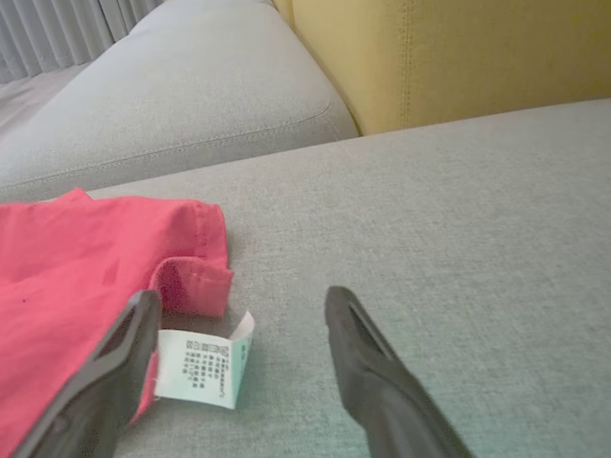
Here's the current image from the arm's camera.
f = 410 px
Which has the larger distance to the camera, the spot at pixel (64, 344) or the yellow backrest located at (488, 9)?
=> The yellow backrest located at (488, 9).
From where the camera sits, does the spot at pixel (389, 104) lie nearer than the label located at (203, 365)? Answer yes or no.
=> No.
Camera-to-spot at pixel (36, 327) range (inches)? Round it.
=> Around 7in.
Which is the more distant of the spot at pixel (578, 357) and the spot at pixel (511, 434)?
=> The spot at pixel (578, 357).
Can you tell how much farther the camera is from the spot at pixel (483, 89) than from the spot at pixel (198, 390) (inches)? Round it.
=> Around 13in.
